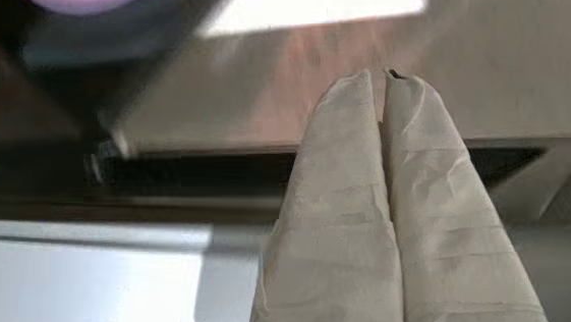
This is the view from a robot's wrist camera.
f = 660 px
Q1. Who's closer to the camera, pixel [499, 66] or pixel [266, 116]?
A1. I'd say pixel [499, 66].

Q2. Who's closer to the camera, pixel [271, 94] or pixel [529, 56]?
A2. I'd say pixel [529, 56].

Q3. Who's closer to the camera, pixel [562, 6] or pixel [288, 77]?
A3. I'd say pixel [562, 6].

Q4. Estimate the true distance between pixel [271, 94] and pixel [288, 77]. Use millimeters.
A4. Around 18 mm.

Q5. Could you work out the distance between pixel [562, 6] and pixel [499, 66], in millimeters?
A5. Around 49 mm, point to point.

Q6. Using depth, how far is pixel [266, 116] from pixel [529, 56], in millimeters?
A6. ~182 mm

